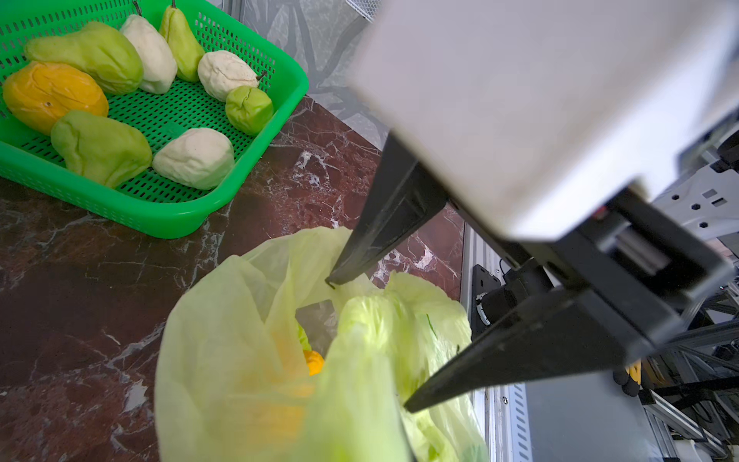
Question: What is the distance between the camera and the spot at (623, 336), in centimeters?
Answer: 6.8 cm

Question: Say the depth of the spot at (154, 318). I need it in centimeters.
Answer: 25.5 cm

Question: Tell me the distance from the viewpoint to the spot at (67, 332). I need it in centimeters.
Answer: 22.2 cm

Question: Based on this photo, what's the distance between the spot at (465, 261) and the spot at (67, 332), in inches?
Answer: 22.5 in

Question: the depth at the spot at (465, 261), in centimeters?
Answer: 55.1 cm

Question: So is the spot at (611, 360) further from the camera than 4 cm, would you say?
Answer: Yes

